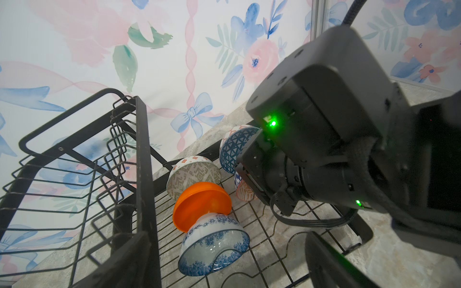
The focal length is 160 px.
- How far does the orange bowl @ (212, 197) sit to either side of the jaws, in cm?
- 2.4cm left.
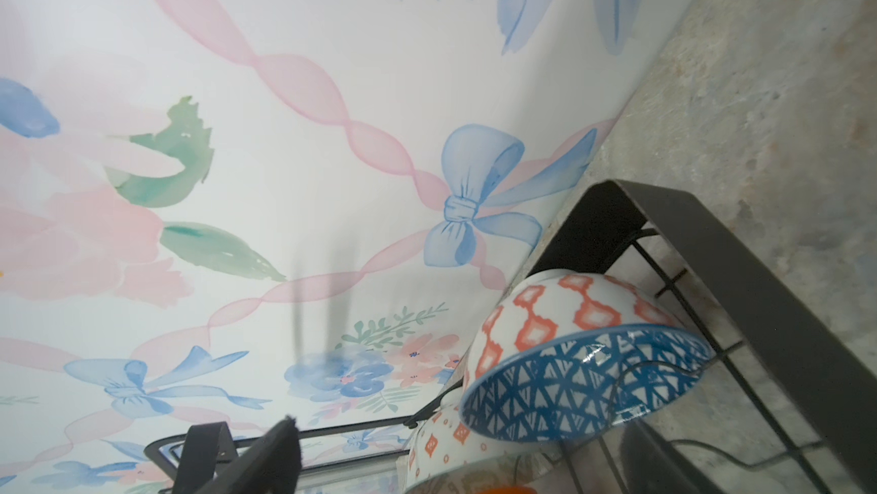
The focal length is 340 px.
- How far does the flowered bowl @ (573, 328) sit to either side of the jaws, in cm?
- 4.3cm right.
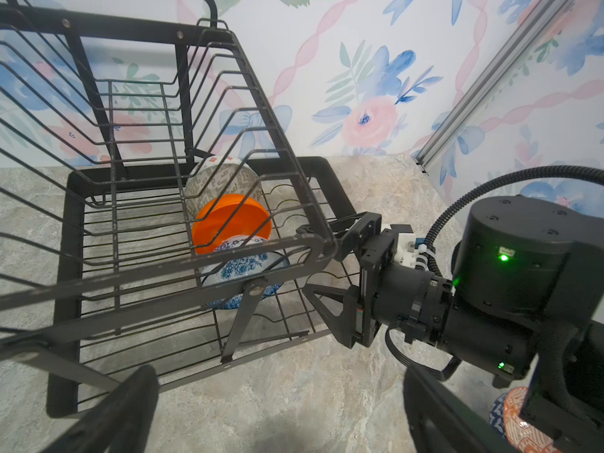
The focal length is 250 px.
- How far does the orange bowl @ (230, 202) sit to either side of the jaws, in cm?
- 6.2cm left.
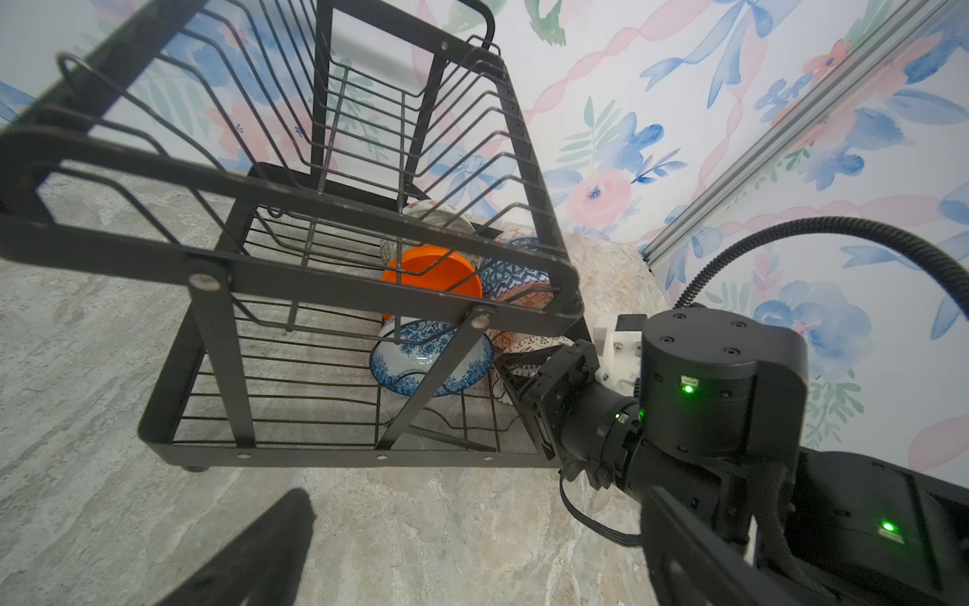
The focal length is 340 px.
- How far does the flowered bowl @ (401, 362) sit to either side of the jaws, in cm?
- 7.0cm left.
